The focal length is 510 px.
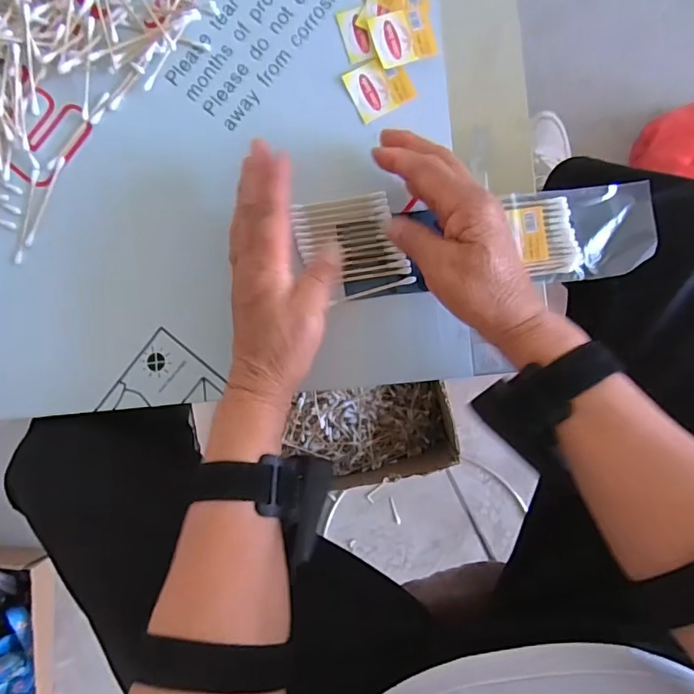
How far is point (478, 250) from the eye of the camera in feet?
0.933

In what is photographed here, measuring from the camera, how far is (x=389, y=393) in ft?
2.488

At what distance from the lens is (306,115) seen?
1.243ft

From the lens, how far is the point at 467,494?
2.738 ft

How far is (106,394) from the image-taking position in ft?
1.282

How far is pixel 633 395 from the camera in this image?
272mm

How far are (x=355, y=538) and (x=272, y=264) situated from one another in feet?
2.068

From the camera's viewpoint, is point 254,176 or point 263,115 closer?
point 254,176

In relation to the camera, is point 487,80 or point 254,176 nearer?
point 254,176

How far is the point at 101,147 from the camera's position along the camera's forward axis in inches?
15.24

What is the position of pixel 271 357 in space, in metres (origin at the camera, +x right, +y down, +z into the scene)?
(-0.045, 0.006, 0.303)

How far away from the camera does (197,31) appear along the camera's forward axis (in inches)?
14.98

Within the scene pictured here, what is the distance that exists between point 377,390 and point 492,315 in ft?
1.535

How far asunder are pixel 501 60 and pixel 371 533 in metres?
0.685

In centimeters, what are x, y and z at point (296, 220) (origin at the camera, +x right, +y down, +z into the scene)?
(-3.7, -9.4, 37.6)

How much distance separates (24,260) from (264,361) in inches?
9.00

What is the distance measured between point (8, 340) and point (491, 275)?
366 mm

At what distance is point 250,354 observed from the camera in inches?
12.01

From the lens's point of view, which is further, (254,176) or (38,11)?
(38,11)

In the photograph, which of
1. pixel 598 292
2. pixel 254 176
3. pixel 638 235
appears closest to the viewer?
pixel 254 176

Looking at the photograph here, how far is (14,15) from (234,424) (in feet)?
1.132

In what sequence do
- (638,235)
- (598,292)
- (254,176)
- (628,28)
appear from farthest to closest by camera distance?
(628,28) → (598,292) → (638,235) → (254,176)

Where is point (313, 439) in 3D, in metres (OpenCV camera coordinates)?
(-0.049, 0.135, 0.742)
